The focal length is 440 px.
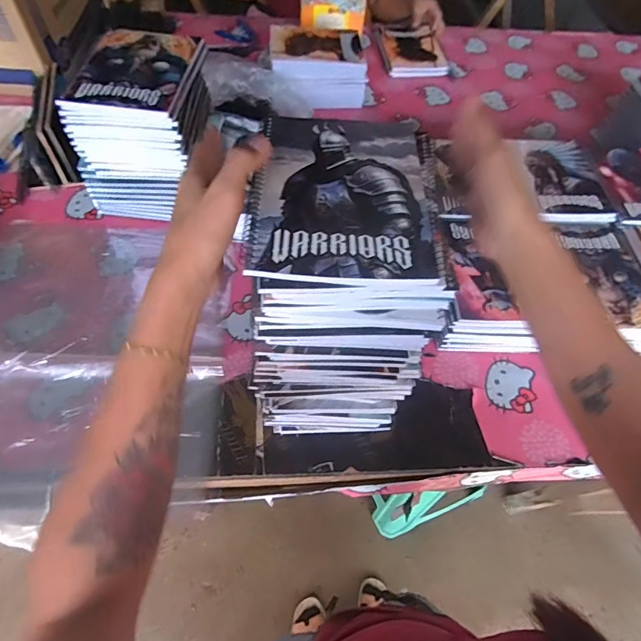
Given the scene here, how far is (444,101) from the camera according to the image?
1069 millimetres

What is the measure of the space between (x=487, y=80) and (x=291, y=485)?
1.110 meters

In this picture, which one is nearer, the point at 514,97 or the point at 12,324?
the point at 12,324

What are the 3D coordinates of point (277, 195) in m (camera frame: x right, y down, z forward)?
(-0.036, -0.105, 0.372)

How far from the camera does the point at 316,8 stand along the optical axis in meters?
1.145

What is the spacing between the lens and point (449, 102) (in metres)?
1.065

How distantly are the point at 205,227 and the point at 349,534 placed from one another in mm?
1314

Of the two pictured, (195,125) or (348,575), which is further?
(348,575)

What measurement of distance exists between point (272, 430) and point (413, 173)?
0.374m

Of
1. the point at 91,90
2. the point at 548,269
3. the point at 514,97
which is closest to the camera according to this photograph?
the point at 548,269

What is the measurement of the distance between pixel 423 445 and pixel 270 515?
950 millimetres

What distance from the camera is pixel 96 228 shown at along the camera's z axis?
79.6cm

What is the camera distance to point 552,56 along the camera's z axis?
121.7 cm

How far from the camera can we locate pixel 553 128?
1038 mm

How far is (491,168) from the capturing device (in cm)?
35.4

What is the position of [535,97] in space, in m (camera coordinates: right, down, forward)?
(0.532, -0.551, 1.093)

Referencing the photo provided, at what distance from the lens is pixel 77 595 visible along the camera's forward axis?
25.9 cm

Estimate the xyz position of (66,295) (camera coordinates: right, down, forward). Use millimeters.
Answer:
(-404, -39, 705)

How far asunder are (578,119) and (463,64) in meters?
0.335

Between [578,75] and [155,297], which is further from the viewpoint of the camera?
[578,75]

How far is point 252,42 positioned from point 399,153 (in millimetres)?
984

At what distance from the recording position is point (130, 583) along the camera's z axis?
0.928 ft

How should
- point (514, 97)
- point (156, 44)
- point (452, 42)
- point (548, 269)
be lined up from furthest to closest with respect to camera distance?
point (452, 42), point (514, 97), point (156, 44), point (548, 269)
